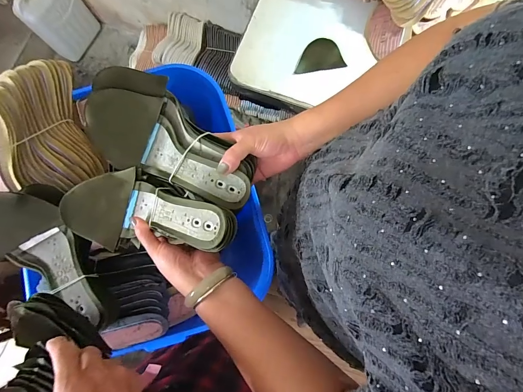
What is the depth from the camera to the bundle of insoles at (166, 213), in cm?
38.9
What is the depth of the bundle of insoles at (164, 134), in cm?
39.6
